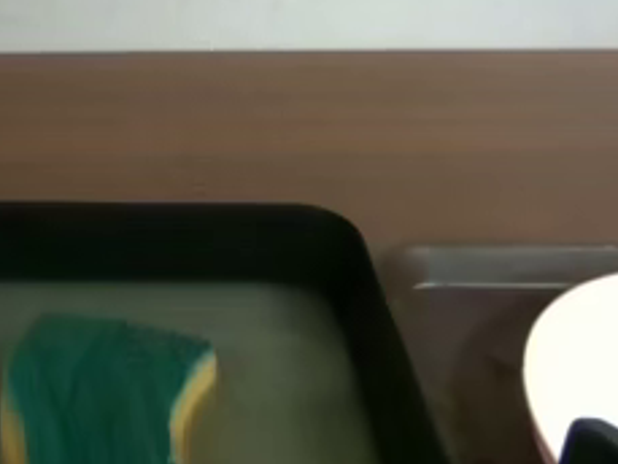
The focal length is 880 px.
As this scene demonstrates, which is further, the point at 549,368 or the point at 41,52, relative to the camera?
the point at 41,52

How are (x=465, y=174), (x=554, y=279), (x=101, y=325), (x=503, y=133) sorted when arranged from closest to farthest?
(x=101, y=325) < (x=554, y=279) < (x=465, y=174) < (x=503, y=133)

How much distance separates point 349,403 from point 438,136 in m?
0.245

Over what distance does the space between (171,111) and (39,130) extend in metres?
0.084

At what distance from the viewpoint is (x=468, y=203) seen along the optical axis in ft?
1.591

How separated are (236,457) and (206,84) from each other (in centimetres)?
31.6

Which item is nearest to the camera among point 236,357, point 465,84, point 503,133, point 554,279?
point 236,357

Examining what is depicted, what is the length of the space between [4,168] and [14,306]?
12.7 centimetres

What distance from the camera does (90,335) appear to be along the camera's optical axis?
30.9cm

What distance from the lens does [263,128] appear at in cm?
53.4

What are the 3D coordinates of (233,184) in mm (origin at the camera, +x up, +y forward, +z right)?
(26, 475, -42)

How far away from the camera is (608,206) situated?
502 millimetres

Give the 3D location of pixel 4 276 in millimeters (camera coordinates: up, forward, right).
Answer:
(-20, 370, -133)

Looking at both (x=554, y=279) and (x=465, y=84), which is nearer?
(x=554, y=279)

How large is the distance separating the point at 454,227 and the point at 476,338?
8.9cm

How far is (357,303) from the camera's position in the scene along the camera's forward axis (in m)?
0.368

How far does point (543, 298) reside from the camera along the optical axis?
421 millimetres

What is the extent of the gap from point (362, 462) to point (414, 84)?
0.340 m

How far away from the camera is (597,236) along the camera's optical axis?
47.4 cm

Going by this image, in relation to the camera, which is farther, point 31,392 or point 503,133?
point 503,133

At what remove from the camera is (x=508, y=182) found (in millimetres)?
510

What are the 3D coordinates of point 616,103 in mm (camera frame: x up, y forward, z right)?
(85, 617, 196)

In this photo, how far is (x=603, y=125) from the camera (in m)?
0.587
